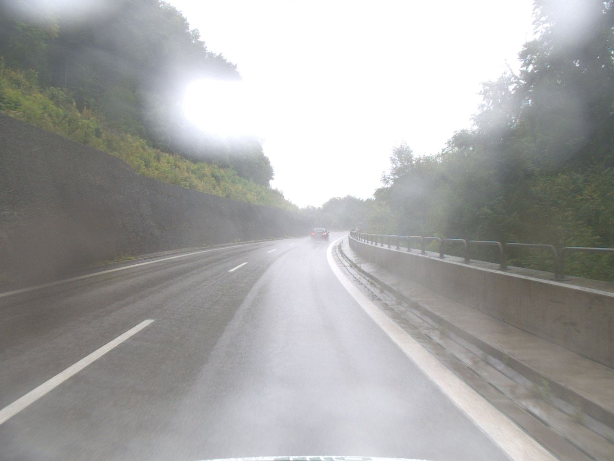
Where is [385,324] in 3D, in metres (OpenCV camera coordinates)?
(1.32, 1.49, 10.39)

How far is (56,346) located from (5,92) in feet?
99.7

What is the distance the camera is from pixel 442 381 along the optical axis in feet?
21.2

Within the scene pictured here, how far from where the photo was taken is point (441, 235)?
113 ft

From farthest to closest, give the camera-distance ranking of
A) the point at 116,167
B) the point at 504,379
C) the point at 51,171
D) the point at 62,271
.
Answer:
the point at 116,167 > the point at 51,171 > the point at 62,271 > the point at 504,379

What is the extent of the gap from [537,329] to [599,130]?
30.4m

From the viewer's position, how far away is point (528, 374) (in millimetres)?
6564

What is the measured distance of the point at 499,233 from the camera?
23.5 meters

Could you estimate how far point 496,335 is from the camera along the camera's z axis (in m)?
8.19

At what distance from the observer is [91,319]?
10.0 metres

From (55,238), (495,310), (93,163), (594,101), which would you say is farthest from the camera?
(594,101)

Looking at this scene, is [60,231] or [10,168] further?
[60,231]

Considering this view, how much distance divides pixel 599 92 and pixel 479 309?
97.5 ft

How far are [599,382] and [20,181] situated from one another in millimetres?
18683

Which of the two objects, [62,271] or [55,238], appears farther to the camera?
[55,238]

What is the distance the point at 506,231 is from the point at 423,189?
92.4 ft

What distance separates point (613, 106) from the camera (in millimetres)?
35494

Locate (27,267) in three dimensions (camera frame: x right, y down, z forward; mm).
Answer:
(-8364, 1041, 18340)

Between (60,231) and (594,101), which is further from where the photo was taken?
(594,101)

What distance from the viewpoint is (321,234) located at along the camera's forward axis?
65.5 m

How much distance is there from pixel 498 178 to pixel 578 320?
61.2ft

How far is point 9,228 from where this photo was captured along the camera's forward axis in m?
17.9

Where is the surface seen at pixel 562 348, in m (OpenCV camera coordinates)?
(3.00, 1.32, 7.36)
